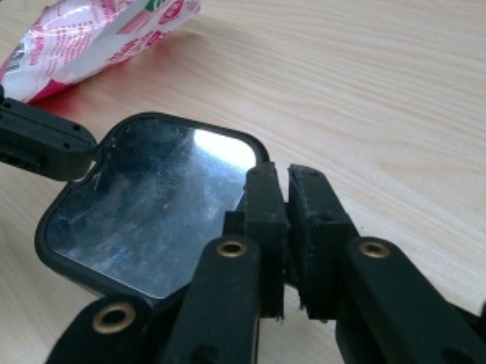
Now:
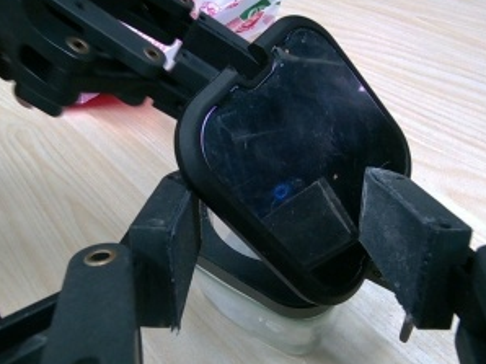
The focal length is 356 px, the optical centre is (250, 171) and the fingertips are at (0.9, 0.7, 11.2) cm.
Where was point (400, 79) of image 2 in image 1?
[334, 51]
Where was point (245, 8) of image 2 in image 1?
[148, 0]
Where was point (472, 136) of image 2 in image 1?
[405, 102]
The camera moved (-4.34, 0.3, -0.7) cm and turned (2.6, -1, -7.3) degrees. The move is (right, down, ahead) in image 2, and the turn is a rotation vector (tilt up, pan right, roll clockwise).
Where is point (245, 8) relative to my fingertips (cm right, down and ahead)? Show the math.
Match in image 1: (148, 0)
Lens distortion: small
Corrected for the turn = (148, 0) rotated by (-2.6, 1, 7.3) degrees = (178, 9)
Shift in x = 178 - 245 = -67 px
Pixels from centre = 178 - 250 = -72 px
Depth = (focal length * move right - pixels from centre * move ahead) / shift = (356 * (-4.34) - (-72) * (-0.7)) / (-67) = (-1545.04 - 50.4) / (-67) = -1595.44 / (-67) = 23.8 cm
Right of the camera = (x - centre x) * depth / focal length = (245 - 250) * 23.8 / 356 = -0.3 cm
Down from the camera = (y - centre y) * depth / focal length = (8 - 171) * 23.8 / 356 = -10.9 cm
Offset = (right, down, depth) - fingertips = (-0.3, -10.9, 23.8) - (0.9, 0.7, 11.2) = (-1.2, -11.6, 12.6) cm
Between the fingers? no
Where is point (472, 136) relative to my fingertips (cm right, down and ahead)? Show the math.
Match in image 1: (405, 102)
Lens distortion: small
Corrected for the turn = (405, 102) rotated by (-2.6, 1, 7.3) degrees = (418, 139)
Shift in x = 418 - 472 = -54 px
Pixels from centre = 418 - 250 = 168 px
Depth = (focal length * move right - pixels from centre * move ahead) / shift = (356 * (-4.34) - 168 * (-0.7)) / (-54) = (-1545.04 - (-117.6)) / (-54) = -1427.44 / (-54) = 26.4 cm
Right of the camera: about 16.6 cm
Down from the camera: about -2.6 cm
Offset = (right, down, depth) - fingertips = (16.6, -2.6, 26.4) - (0.9, 0.7, 11.2) = (15.7, -3.3, 15.2) cm
Between the fingers? no
